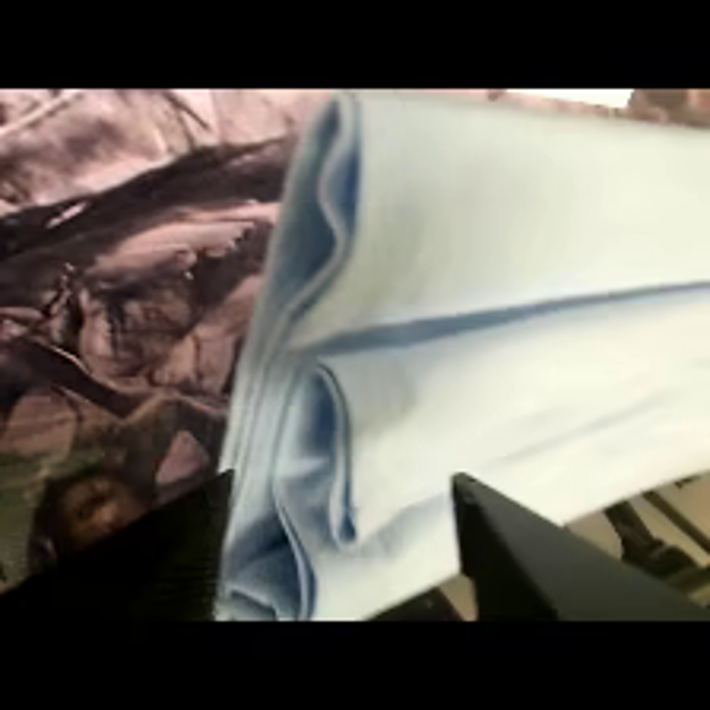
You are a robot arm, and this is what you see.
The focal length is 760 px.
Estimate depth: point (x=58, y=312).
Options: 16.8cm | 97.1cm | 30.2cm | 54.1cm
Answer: 16.8cm
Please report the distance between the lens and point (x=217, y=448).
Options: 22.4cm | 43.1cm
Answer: 22.4cm
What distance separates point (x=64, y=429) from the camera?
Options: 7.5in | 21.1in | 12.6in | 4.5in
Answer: 7.5in
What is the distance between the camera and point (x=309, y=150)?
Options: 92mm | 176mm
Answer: 176mm
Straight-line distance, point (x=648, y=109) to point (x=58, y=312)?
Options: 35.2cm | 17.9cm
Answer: 17.9cm
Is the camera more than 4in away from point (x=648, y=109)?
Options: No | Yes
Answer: Yes
